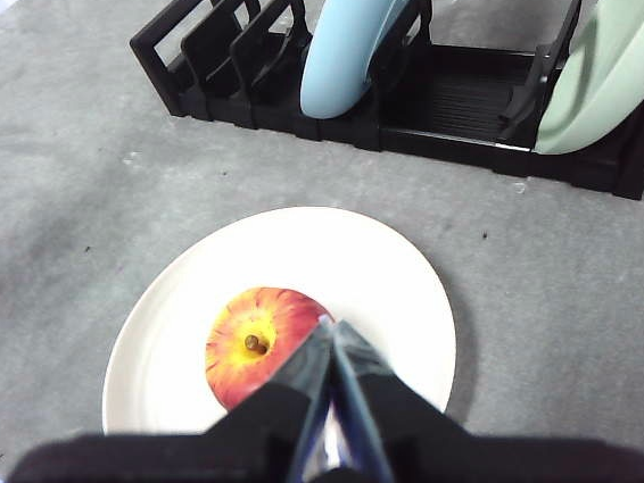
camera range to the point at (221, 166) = 43.1 centimeters.
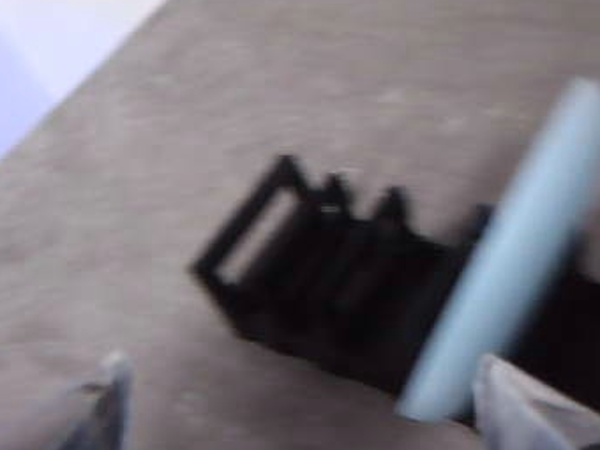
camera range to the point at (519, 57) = 68.0 centimeters.
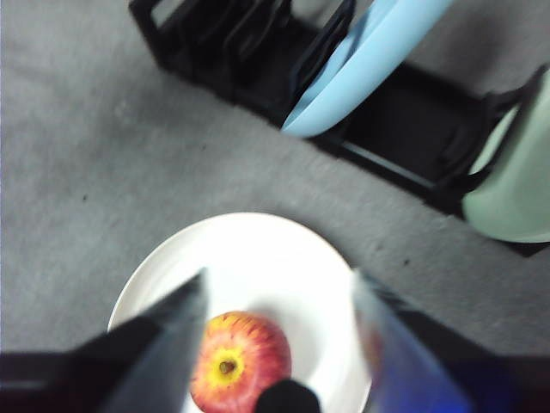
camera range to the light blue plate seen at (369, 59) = 20.9 centimeters.
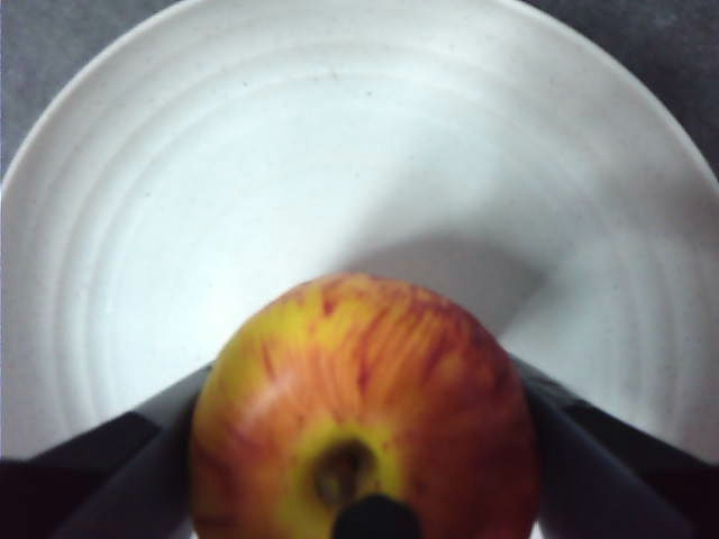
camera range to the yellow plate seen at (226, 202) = 14.6 centimeters.
